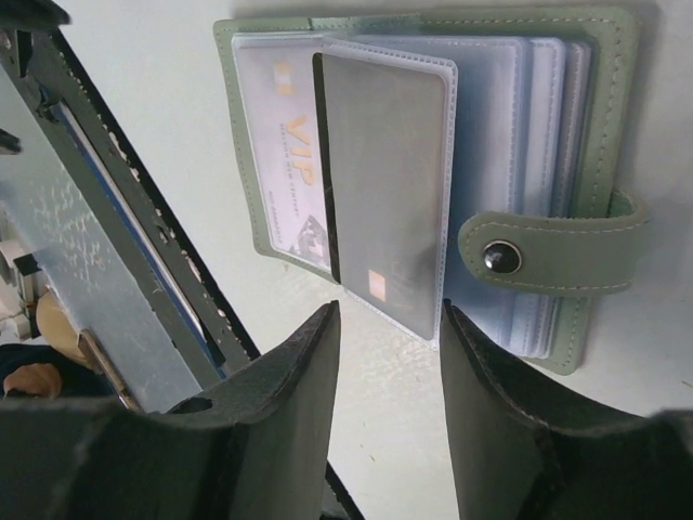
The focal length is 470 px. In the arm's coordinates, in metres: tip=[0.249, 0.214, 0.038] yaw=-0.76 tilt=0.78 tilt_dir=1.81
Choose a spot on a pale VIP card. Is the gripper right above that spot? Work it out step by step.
Pale VIP card: at (273, 59)
Spot straight below the gripper: (408, 299)
Error right in the image ~ -0.070 m
Error up in the image ~ 0.070 m
Image right, in the arm's axes = (cos(yaw), sin(yaw)) = (cos(-0.76), sin(-0.76)) = (0.725, -0.689)
Image up, in the arm's axes = (-sin(yaw), cos(yaw)) = (0.689, 0.725)
Move = error right * image right + error up * image up = -0.070 * (0.725, -0.689) + 0.070 * (0.689, 0.725) = (-0.003, 0.099) m
Target = tip + move = (0.249, 0.214) + (-0.003, 0.099) = (0.246, 0.313) m
Length of the move = sqrt((-0.003)**2 + 0.099**2) = 0.099 m
Lined up (within 0.02 m)? 0.099 >= 0.02, so no
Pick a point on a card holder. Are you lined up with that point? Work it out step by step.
Card holder: at (576, 249)
Spot straight below the gripper: (408, 299)
Error right in the image ~ 0.051 m
Error up in the image ~ 0.038 m
Image right, in the arm's axes = (cos(yaw), sin(yaw)) = (cos(-0.76), sin(-0.76)) = (0.725, -0.689)
Image up, in the arm's axes = (-sin(yaw), cos(yaw)) = (0.689, 0.725)
Move = error right * image right + error up * image up = 0.051 * (0.725, -0.689) + 0.038 * (0.689, 0.725) = (0.063, -0.008) m
Target = tip + move = (0.249, 0.214) + (0.063, -0.008) = (0.312, 0.206) m
Length of the move = sqrt(0.063**2 + (-0.008)**2) = 0.064 m
Lined up (within 0.02 m)? 0.064 >= 0.02, so no
